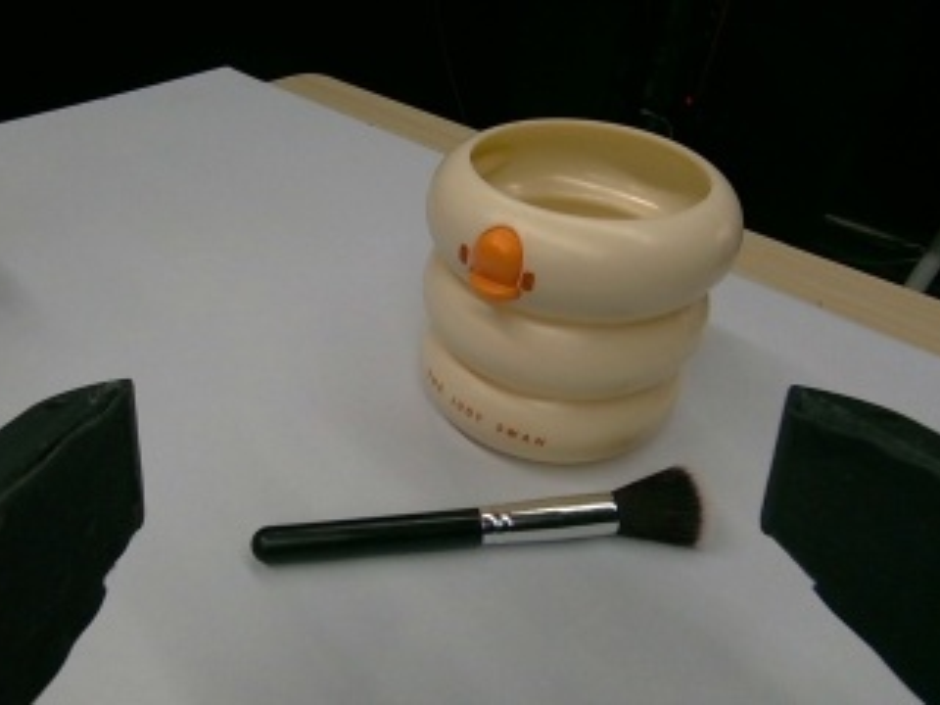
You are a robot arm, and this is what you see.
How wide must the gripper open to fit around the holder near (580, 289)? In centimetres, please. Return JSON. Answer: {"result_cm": 9}
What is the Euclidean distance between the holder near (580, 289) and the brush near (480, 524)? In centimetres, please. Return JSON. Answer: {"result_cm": 8}
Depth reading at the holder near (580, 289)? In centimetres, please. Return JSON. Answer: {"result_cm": 18}
